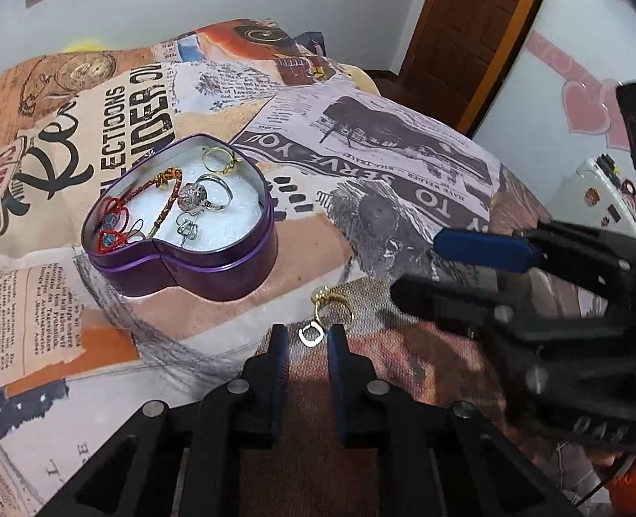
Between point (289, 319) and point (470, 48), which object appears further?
point (470, 48)

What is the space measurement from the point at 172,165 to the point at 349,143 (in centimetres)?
13.7

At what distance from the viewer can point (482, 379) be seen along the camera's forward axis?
0.392 feet

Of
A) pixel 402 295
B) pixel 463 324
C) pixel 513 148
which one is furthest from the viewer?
pixel 513 148

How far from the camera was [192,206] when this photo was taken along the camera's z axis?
12.6 cm

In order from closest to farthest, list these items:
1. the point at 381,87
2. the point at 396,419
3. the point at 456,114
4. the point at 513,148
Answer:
1. the point at 396,419
2. the point at 513,148
3. the point at 456,114
4. the point at 381,87

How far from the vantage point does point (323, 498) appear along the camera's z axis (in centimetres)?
7.6

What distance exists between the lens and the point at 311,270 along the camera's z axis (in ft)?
0.462

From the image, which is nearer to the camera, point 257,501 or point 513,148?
point 257,501

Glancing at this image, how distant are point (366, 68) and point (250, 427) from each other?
224.4 centimetres

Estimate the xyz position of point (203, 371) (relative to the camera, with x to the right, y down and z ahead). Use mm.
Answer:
(-48, 47, 104)

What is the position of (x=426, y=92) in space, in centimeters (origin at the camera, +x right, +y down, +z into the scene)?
(78.6, -118.8, 165.5)

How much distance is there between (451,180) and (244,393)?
0.669 feet

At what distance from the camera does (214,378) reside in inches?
4.03

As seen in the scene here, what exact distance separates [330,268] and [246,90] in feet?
0.815

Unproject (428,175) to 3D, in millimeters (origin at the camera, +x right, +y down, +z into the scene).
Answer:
(83, -63, 194)

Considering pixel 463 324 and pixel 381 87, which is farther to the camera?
pixel 381 87

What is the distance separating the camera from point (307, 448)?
89 mm

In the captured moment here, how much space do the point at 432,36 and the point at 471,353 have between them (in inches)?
83.62

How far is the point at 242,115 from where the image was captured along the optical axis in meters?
0.221

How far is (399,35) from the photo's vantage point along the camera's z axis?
59.95 inches

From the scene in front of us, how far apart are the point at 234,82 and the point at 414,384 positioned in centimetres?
33.8

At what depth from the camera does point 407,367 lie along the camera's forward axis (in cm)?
11.7
